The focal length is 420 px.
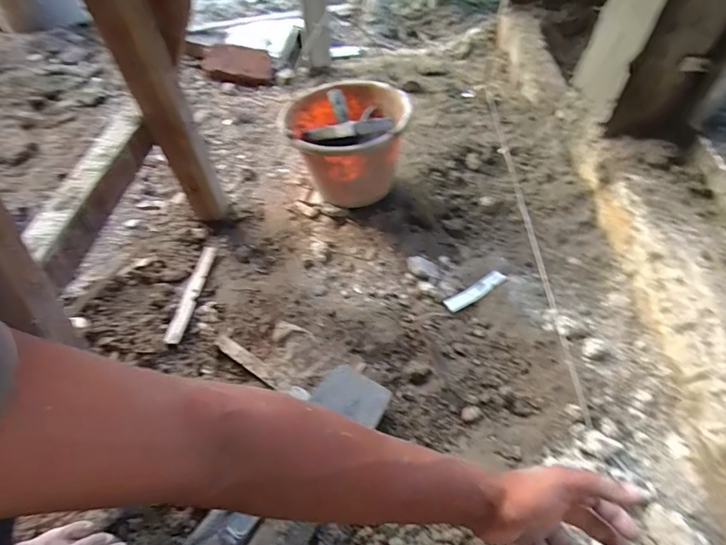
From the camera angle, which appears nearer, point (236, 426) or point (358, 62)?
point (236, 426)

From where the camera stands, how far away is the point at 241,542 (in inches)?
16.79

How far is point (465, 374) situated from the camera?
0.633m

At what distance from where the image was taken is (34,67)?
1326mm

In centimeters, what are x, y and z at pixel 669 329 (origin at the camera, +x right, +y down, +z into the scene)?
(43.7, 8.1, 60.4)

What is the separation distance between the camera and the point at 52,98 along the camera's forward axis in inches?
46.99

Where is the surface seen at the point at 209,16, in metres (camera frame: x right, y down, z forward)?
(-0.581, -0.966, 1.596)

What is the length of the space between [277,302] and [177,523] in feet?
1.086

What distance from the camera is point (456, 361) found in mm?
646

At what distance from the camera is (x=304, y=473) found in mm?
301

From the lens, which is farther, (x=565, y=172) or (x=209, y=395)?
(x=565, y=172)

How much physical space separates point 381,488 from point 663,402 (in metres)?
0.467

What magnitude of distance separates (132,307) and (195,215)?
0.235m

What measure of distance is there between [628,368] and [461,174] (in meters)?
0.479

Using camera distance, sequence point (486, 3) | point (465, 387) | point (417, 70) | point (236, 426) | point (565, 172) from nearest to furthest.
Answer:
point (236, 426)
point (465, 387)
point (565, 172)
point (417, 70)
point (486, 3)

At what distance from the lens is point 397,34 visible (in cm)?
159.8

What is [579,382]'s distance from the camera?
0.603m

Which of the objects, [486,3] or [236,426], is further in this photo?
[486,3]

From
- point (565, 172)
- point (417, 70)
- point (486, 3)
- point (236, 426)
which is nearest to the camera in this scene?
point (236, 426)

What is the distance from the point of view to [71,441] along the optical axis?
0.678ft

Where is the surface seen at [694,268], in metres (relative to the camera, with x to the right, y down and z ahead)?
(0.473, -0.006, 0.602)

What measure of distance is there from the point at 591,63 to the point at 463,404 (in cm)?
71.2
